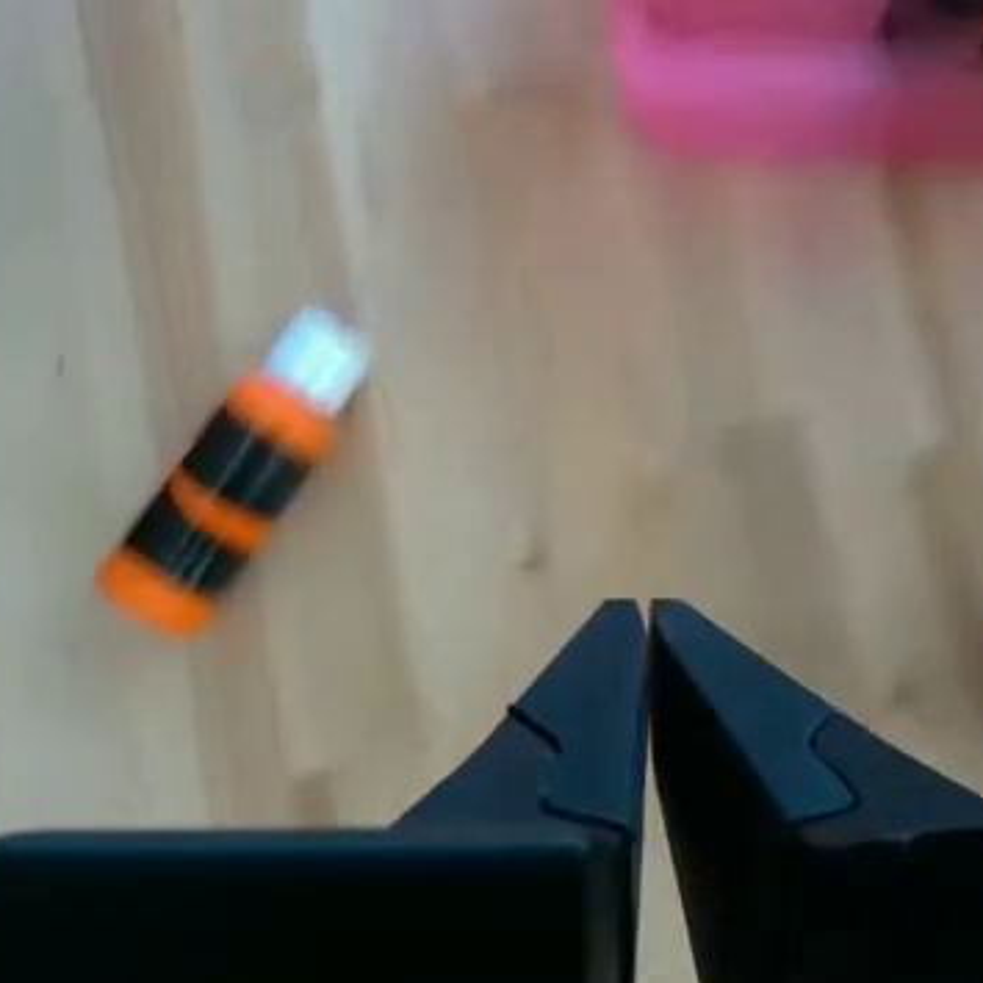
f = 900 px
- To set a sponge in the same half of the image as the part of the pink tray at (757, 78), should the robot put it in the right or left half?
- Right
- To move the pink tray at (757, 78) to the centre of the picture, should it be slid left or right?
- Left
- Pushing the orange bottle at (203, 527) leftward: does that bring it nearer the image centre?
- No
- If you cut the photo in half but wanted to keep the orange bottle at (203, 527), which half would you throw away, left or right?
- Right
